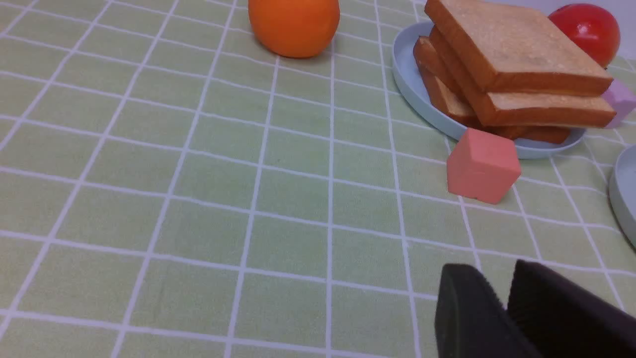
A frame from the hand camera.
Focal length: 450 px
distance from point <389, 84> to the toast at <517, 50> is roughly 10 centimetres
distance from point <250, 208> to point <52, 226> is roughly 10 centimetres
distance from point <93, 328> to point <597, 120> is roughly 37 centimetres
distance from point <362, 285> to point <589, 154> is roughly 27 centimetres
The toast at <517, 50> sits 34 centimetres from the camera.
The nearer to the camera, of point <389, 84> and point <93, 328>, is point <93, 328>.
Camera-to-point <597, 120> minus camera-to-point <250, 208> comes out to 8 centimetres.
